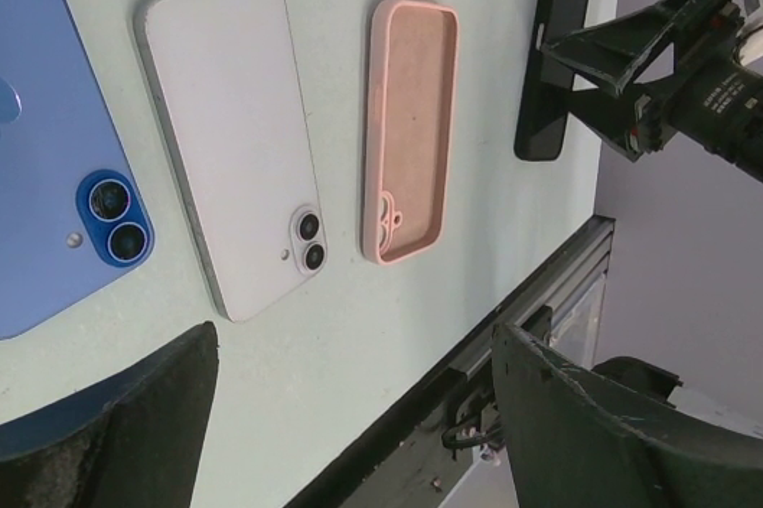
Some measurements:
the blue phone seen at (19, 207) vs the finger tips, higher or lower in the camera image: Higher.
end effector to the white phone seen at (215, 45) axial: 13.1 centimeters.
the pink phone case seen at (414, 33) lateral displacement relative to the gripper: Right 3.4 centimeters.
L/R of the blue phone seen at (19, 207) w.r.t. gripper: Left.
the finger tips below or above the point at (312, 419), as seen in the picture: Above.
